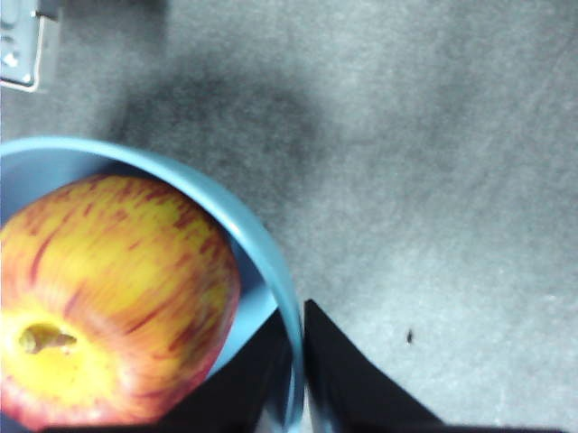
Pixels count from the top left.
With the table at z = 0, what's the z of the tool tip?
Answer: 3.2 cm
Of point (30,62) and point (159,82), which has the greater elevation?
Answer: point (30,62)
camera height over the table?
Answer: 14.1 cm
